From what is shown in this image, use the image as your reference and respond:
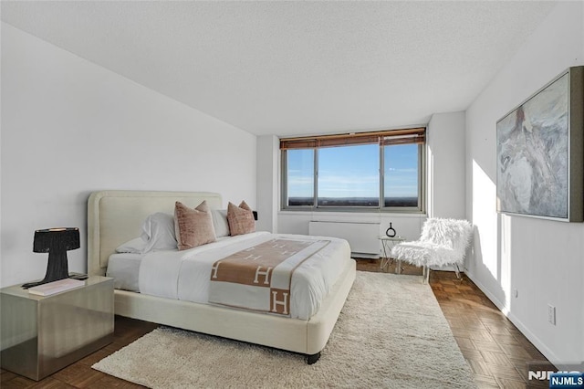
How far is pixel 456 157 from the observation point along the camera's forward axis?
14.4ft

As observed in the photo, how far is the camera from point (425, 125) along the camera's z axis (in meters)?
5.14

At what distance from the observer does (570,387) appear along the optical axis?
5.26 ft

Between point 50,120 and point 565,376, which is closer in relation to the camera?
point 565,376

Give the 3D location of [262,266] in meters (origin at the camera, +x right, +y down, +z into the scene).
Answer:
(-0.24, 0.57, 2.21)

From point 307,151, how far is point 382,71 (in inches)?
132

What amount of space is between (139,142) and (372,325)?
3205 mm

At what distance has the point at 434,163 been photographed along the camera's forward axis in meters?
4.52

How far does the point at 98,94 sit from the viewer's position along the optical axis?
2.81 meters

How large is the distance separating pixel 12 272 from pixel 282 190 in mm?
4672

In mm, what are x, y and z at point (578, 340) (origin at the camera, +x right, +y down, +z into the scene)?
(1734, 879, 1662)

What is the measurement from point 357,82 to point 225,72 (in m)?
1.49

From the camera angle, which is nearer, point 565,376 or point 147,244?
point 565,376

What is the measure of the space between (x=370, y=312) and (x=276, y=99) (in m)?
2.88

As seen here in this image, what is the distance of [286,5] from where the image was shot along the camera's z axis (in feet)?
6.28

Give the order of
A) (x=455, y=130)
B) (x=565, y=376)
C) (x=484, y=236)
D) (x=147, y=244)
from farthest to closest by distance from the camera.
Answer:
(x=455, y=130) → (x=484, y=236) → (x=147, y=244) → (x=565, y=376)

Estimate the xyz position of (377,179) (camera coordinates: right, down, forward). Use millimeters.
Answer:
(1747, -308, 5633)

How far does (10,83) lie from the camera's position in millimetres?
2156

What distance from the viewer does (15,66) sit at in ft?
7.19

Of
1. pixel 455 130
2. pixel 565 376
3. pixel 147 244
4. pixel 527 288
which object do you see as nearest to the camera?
pixel 565 376

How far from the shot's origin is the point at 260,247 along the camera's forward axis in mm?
2988

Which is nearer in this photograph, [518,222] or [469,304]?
[518,222]

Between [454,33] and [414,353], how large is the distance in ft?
8.31
